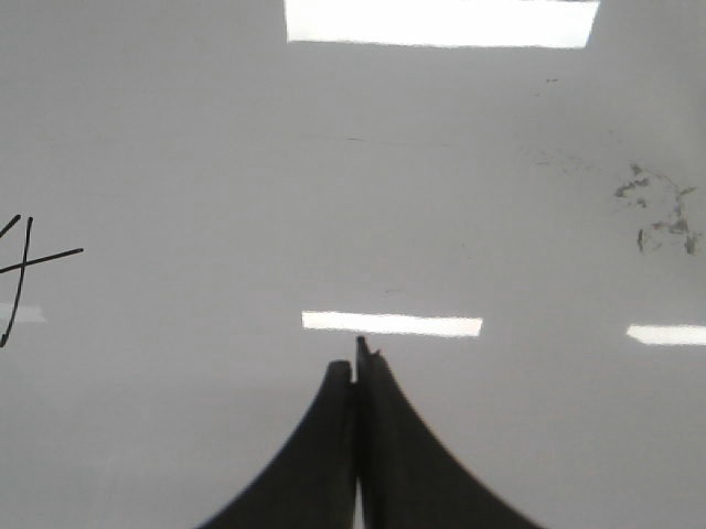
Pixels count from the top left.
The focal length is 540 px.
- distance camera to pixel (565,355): 33.5 cm
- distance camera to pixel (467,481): 7.0 cm
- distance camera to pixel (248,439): 32.1 cm
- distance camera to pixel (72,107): 35.8 cm
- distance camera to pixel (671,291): 34.4 cm
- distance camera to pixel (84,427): 32.0 cm
